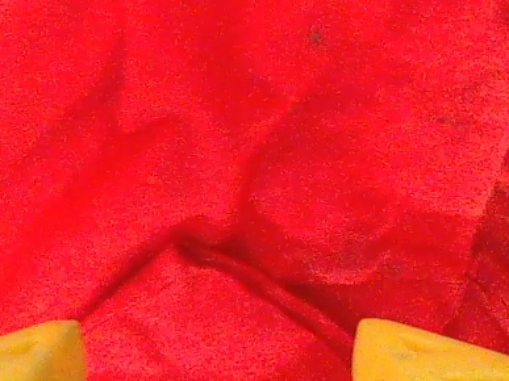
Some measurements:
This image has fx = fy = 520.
The fingertips would draw level with the red cloth at 187,187 after a forward move of 43 mm.
The lateral offset of the red cloth at 187,187 from the gripper fingertips is 8 mm to the left.
According to the wrist camera, the red cloth at 187,187 sits relative to the claw's center line at 8 mm up.
